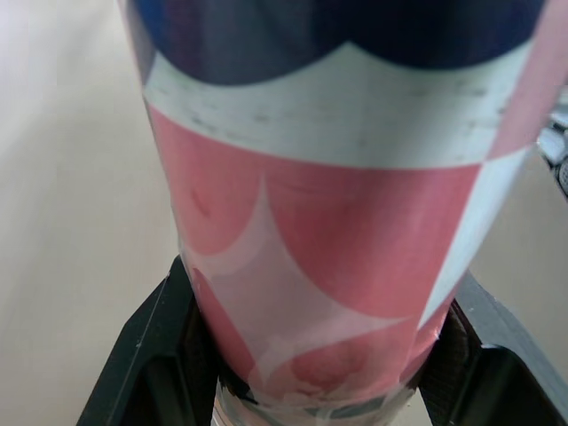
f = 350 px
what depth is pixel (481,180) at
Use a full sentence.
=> From the lens, pixel (481,180) is about 52 mm away.
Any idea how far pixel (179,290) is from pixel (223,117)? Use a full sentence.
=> Going straight from pixel (179,290) to pixel (223,117) covers 37 mm.
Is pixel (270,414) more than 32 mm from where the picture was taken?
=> yes
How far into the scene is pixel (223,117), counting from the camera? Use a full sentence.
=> Along the camera's viewing axis, pixel (223,117) is 46 mm out.
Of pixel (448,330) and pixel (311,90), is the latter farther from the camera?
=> no
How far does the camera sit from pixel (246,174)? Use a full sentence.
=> Pixel (246,174) has a depth from the camera of 49 mm.
